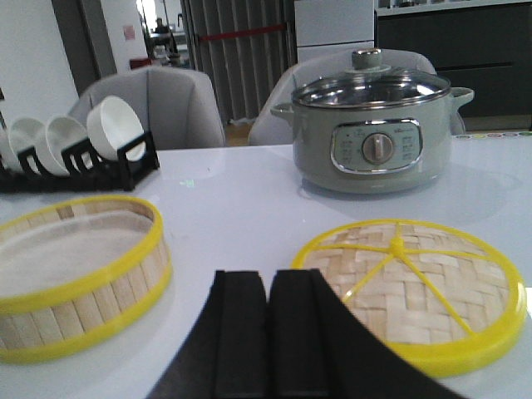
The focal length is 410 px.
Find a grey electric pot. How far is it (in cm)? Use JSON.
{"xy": [370, 124], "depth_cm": 54.3}
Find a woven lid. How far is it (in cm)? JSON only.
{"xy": [436, 293], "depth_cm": 35.5}
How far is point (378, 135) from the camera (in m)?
0.54
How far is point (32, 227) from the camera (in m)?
0.53
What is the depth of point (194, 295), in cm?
44.5
